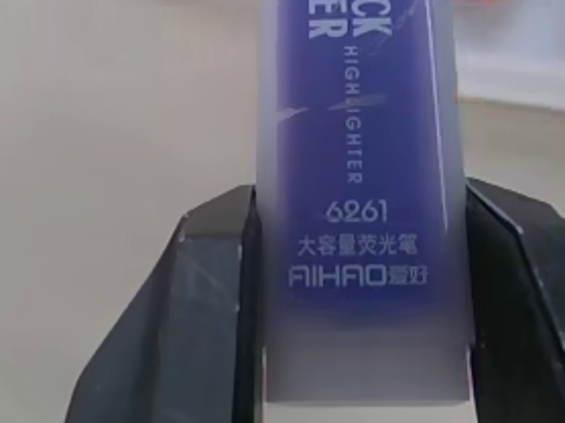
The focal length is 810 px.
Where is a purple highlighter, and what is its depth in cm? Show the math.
Pixel: (360, 139)
Opposite edges: (264, 45), (452, 37)
Span in pixels = sqrt((452 - 264)^2 + (45 - 37)^2) = 188 px
Physical span ≈ 2.2 cm
Depth = focal length * physical span / span in pixels = 810 * 2.2 / 188 = 9.5 cm
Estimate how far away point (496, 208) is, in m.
0.082
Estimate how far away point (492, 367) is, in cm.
7.8
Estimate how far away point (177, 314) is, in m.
0.069
